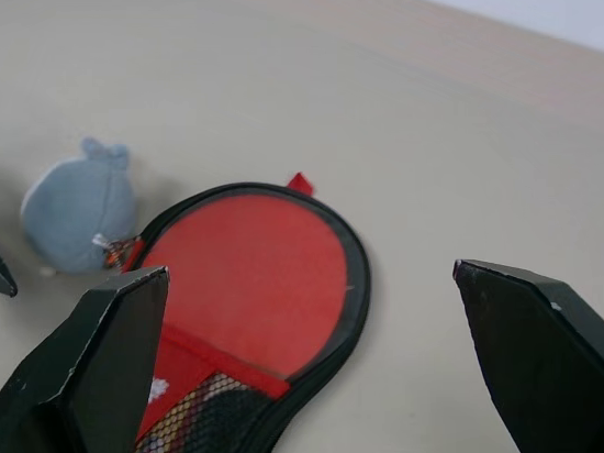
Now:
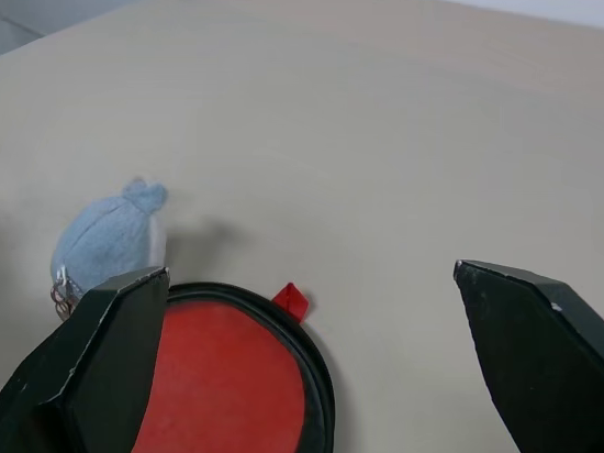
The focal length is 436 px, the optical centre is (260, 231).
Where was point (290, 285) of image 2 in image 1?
moved
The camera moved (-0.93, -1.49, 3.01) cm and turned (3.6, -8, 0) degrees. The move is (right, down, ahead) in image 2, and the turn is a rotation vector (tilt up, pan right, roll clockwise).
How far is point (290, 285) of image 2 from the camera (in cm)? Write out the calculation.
In image 1: it moved, so can't triangulate
Estimated depth: about 28.4 cm
